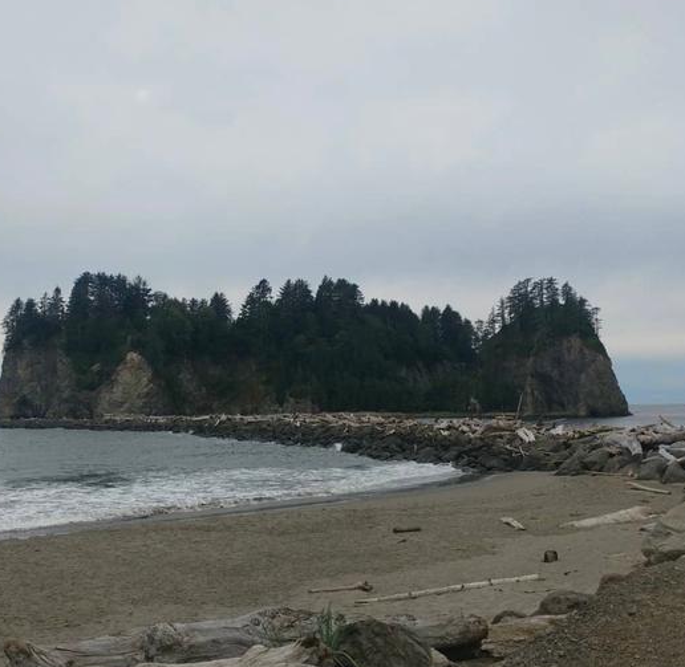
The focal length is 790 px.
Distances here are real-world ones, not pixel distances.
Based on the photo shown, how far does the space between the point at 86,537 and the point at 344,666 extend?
32.3 feet

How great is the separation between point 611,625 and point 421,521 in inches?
401

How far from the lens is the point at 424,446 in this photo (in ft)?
130

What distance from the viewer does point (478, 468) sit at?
3031cm

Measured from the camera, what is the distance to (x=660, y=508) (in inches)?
597

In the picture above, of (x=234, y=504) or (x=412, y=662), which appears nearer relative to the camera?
(x=412, y=662)

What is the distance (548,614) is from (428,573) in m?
3.83

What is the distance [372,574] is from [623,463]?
15.1 metres

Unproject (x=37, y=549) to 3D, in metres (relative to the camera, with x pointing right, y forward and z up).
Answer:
(-4.92, 12.87, -3.50)

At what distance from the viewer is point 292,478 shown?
27576 mm

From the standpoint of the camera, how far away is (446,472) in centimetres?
2965

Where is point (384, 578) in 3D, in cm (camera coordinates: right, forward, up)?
(55, 1042, -321)

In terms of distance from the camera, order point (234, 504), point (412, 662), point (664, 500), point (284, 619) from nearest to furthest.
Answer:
point (412, 662) → point (284, 619) → point (664, 500) → point (234, 504)

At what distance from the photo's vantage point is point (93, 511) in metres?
19.0

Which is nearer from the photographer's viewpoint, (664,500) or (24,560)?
(24,560)

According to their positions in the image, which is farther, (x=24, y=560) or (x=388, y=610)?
(x=24, y=560)

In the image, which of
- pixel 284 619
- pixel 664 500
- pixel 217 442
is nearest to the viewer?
pixel 284 619

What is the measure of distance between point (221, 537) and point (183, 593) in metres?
4.07

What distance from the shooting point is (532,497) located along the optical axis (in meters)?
19.0

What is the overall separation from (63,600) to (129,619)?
1.37 m

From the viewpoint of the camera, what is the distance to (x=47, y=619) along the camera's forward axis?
8.73m

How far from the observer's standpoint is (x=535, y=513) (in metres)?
16.0

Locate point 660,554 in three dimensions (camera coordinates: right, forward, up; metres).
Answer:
(3.16, 7.92, -2.21)
